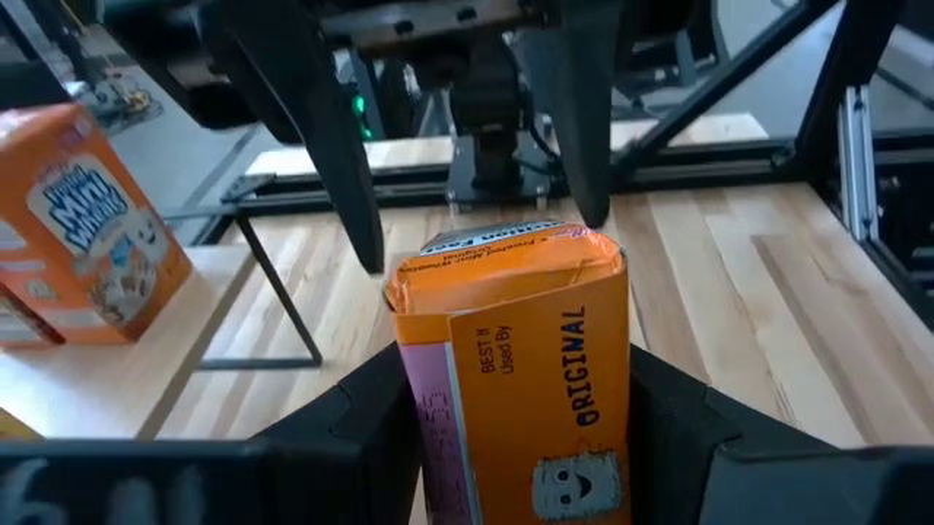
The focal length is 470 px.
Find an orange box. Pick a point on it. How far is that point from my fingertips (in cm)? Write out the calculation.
Where the fingertips would meet: pixel (513, 349), depth: about 11.0 cm
Orange box: pixel (507, 299), depth: about 7.1 cm
Ahead = object depth - fingertip depth = 7.1 - 11.0 = -3.9 cm
Right of the fingertips: about -0.5 cm
Down from the fingertips: about -1.4 cm
Distance = sqrt(ahead^2 + right^2 + down^2) = sqrt((-3.9)^2 + (-0.5)^2 + (-1.4)^2) = 4.2 cm
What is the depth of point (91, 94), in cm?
357.5
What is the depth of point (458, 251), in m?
0.08
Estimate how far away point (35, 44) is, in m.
3.50
